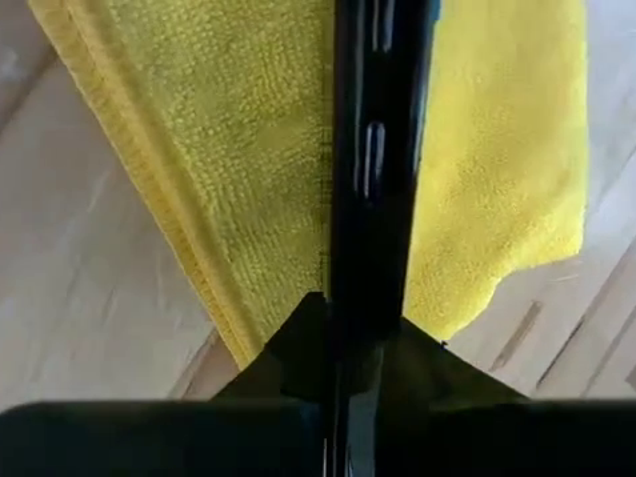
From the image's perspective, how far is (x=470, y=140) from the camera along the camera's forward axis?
156 millimetres

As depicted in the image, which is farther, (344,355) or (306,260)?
(306,260)

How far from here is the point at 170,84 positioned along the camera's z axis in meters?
0.112

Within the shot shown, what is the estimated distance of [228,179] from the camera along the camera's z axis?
0.121 metres

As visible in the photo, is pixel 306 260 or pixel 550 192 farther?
pixel 550 192

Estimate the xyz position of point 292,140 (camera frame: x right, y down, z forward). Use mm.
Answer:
(-7, -27, 121)

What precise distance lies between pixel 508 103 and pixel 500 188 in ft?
0.101

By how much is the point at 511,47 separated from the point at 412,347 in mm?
125

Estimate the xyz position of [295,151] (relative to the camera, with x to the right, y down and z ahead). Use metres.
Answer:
(-0.007, -0.025, 0.122)

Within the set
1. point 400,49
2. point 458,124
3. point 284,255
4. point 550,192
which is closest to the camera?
point 400,49

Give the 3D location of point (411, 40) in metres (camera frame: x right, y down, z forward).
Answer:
(0.016, -0.035, 0.076)

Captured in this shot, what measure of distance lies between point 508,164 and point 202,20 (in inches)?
4.66

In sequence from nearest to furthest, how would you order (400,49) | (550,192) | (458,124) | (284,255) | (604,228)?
(400,49), (284,255), (458,124), (550,192), (604,228)

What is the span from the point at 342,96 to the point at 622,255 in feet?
0.764

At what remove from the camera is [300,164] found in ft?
0.404

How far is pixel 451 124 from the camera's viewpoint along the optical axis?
0.494 ft

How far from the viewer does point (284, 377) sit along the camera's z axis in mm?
65

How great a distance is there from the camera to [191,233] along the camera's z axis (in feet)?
0.407

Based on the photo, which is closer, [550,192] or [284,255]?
[284,255]

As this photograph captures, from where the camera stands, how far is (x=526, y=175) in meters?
0.169

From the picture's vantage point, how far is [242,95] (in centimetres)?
11.7

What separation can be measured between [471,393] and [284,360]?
2.9 centimetres

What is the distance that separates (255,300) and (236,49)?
0.071 m
